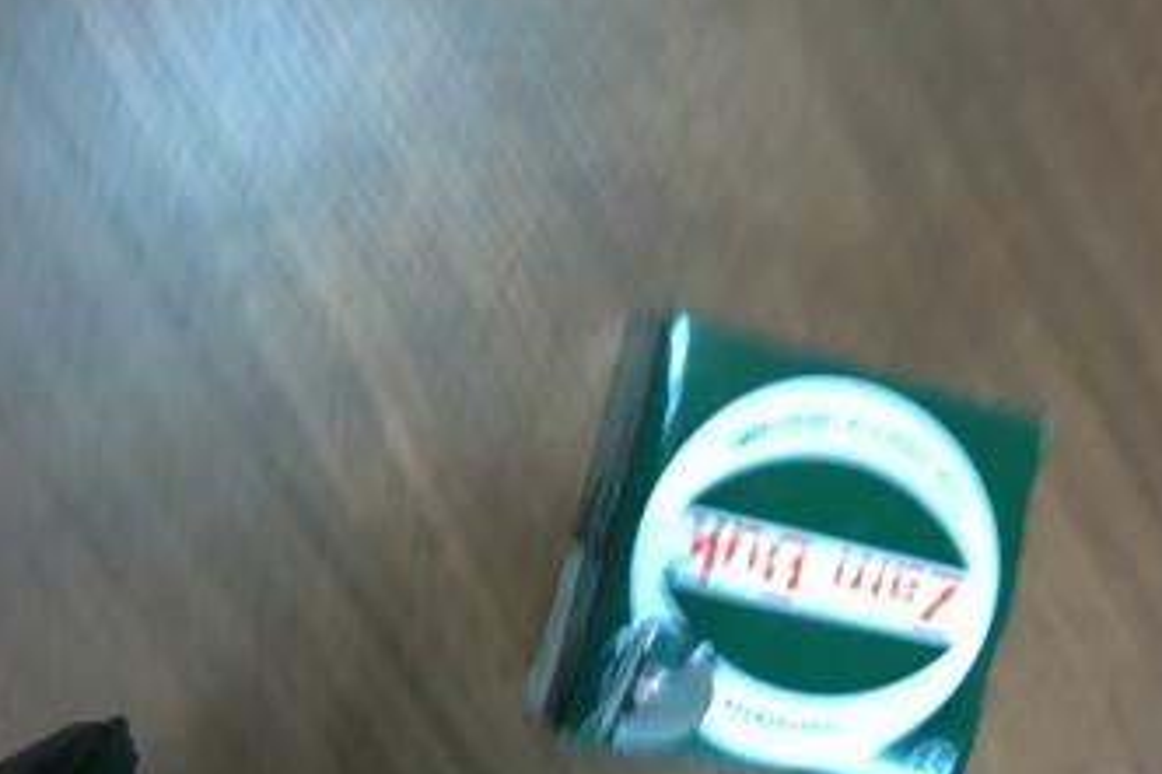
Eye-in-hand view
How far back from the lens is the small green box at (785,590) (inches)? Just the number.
6.6

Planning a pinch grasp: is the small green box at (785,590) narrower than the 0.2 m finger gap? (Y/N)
Y

